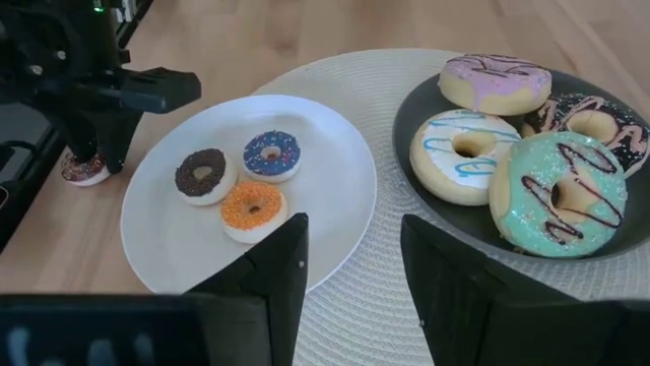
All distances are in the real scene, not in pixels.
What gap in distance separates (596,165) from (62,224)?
0.390 m

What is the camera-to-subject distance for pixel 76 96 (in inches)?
9.77

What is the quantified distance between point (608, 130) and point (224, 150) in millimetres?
298

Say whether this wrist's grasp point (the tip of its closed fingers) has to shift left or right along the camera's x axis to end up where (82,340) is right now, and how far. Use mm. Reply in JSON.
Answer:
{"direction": "left", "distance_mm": 37}

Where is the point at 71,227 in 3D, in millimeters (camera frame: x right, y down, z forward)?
(-207, 37, 267)

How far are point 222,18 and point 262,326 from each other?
46.7cm

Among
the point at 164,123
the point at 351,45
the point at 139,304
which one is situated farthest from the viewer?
the point at 351,45

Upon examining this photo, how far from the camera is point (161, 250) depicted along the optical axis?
230mm

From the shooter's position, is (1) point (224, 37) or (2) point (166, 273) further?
(1) point (224, 37)

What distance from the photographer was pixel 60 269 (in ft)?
0.801

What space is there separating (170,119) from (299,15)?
0.217 m

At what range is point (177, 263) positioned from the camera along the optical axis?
22.5 cm

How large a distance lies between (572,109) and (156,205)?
1.078 feet

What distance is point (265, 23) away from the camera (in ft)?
1.384

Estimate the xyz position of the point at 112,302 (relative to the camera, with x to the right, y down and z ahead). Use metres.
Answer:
(-0.023, 0.013, 0.036)

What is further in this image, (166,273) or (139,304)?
(166,273)

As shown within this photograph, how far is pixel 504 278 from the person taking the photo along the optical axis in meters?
0.067

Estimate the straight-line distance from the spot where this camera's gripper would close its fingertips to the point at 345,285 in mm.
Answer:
118

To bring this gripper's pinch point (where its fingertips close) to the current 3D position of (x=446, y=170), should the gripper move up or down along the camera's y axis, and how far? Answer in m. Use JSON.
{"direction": "up", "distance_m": 0.027}

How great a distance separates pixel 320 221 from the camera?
24.0cm

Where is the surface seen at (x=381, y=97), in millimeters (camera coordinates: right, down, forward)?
(56, -82, 321)

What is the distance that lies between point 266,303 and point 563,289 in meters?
0.218

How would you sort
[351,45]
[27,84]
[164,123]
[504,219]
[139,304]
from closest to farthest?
[139,304] → [504,219] → [27,84] → [164,123] → [351,45]

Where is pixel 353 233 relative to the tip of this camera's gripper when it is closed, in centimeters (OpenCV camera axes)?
(0.9, 1.6, 11.2)

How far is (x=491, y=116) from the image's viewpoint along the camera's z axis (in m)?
0.251

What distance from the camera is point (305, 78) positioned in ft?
1.138

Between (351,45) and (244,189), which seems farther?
(351,45)
